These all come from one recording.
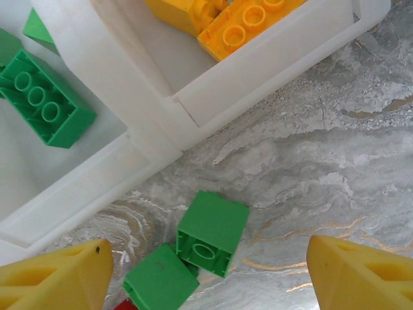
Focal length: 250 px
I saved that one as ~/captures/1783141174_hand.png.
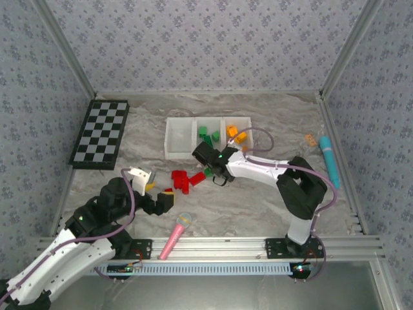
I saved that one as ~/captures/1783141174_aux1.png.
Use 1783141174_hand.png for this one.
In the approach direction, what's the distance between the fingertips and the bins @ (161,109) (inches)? 1.7 in from the fingertips.
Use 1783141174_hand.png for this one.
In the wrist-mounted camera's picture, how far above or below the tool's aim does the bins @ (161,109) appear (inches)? Should be 1.6 in up.
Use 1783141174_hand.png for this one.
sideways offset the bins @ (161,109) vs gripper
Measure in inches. It's 0.9 in left.
